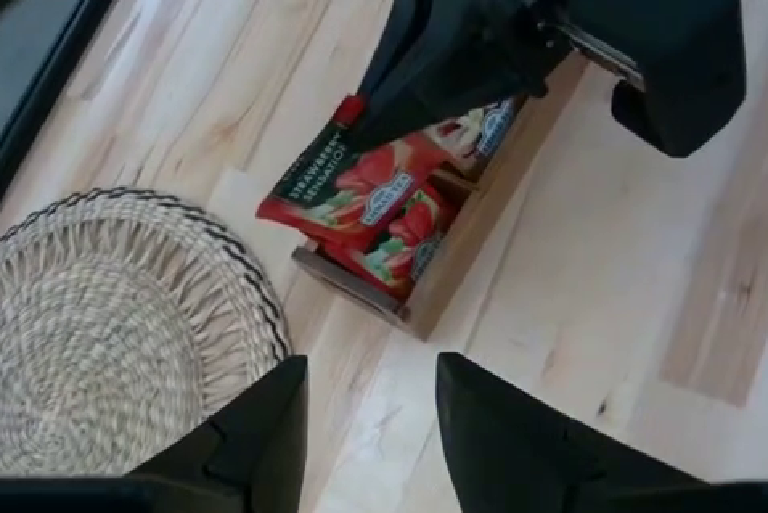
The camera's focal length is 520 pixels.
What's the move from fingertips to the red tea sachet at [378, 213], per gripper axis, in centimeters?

right: 1.5 cm; up: 0.1 cm; forward: 16.6 cm

